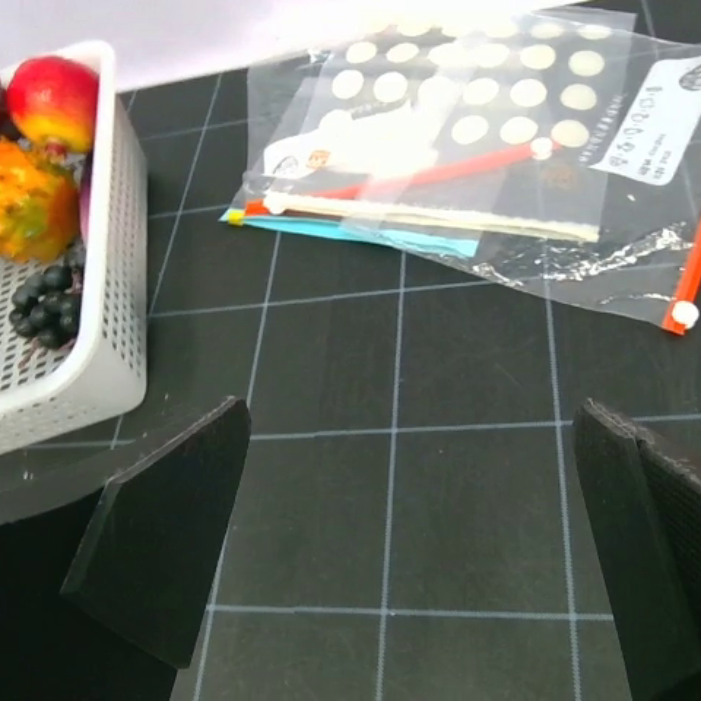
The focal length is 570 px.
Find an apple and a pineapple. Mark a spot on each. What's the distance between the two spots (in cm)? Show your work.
Apple: at (54, 95), depth ≈ 43.9 cm
Pineapple: at (8, 197), depth ≈ 44.0 cm
Gap in the image plane ≈ 8.7 cm
Depth gap = 44.0 - 43.9 = 0.1 cm
Total distance = √(gap in the image plane² + depth gap²) = √(8.7² + 0.1²) = 8.7 cm
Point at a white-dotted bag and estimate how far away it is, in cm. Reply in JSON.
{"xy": [460, 104], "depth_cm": 48.3}
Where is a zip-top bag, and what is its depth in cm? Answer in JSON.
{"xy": [650, 189], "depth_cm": 41.2}
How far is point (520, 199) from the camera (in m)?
0.43
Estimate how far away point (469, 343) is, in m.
0.39
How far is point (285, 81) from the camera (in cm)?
55.5
